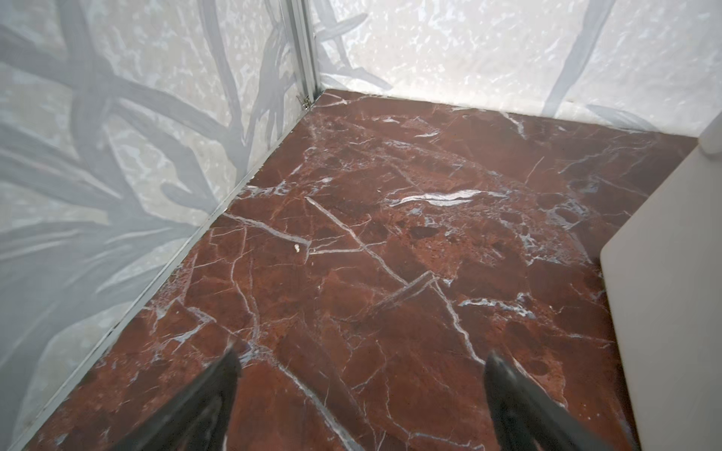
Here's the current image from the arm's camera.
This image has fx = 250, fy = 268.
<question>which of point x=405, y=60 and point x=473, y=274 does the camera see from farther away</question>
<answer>Point x=405, y=60.</answer>
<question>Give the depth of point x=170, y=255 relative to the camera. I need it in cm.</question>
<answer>Around 29.4 cm.</answer>
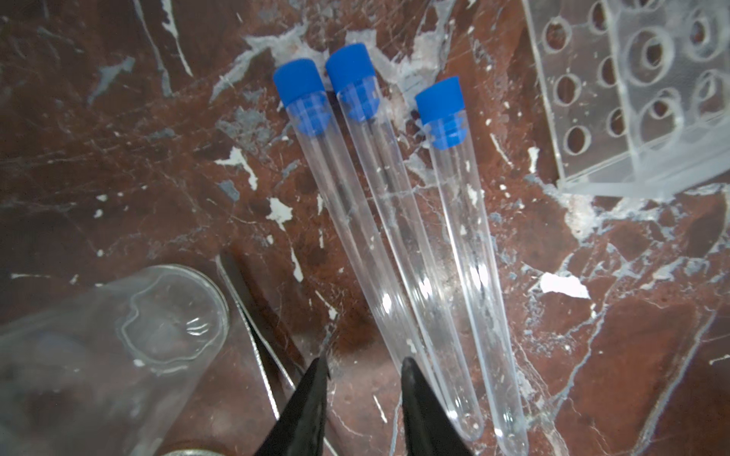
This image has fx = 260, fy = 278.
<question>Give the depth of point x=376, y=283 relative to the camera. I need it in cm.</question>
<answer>Around 11.2 cm.</answer>
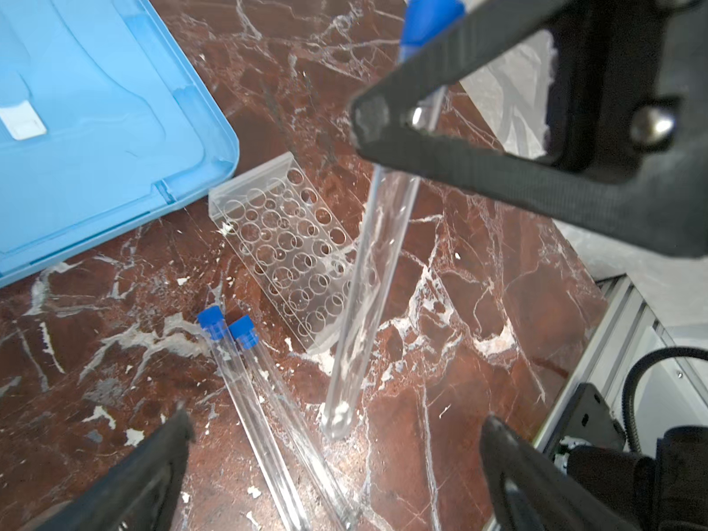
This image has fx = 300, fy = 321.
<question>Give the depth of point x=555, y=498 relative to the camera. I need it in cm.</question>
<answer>Around 6.7 cm.</answer>
